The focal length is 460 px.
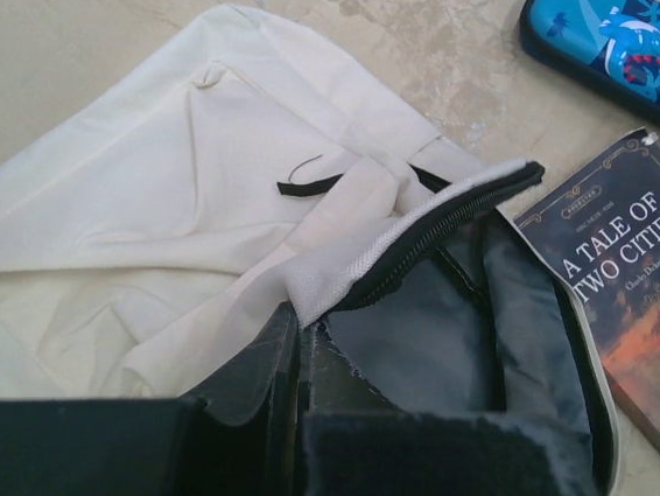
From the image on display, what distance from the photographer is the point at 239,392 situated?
8.0 cm

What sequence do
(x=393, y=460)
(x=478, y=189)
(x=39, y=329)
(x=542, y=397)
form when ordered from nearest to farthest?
(x=393, y=460) < (x=478, y=189) < (x=542, y=397) < (x=39, y=329)

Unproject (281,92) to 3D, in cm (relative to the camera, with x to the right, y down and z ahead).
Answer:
(-3.8, -12.0, 35.0)

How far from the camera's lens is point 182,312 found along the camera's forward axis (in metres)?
0.295

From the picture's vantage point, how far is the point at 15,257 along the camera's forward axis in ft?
0.975

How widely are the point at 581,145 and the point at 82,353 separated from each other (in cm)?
41.5

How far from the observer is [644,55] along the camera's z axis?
36.0cm

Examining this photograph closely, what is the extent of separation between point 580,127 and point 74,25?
44.5 centimetres

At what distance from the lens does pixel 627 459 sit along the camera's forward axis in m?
0.318

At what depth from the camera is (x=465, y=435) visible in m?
0.033

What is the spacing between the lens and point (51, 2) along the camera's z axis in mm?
389

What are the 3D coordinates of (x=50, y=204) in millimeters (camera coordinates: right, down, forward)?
(-192, -30, 309)

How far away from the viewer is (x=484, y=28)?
0.409 m

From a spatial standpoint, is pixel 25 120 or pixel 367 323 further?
pixel 25 120

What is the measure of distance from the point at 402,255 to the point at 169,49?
30.3cm

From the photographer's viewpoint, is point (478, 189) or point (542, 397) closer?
point (478, 189)

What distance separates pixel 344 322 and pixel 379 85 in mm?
184

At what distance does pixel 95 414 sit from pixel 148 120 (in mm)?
346

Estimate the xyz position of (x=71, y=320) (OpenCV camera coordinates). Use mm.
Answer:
(-171, 48, 299)

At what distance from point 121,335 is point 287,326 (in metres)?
0.215

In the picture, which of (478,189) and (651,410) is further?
(651,410)

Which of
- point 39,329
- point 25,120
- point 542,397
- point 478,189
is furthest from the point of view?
point 25,120

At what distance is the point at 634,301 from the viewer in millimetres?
328
